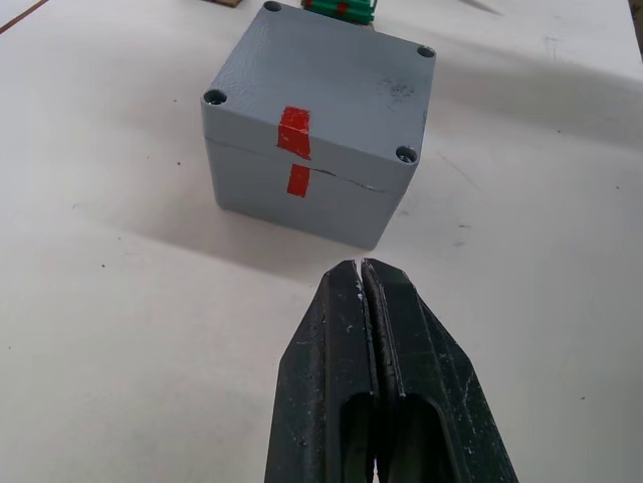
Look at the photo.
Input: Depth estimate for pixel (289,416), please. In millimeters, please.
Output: ~61 mm.
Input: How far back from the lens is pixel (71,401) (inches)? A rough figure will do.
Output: ~5 in.
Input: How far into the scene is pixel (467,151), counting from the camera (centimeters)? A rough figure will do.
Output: ~22 cm.
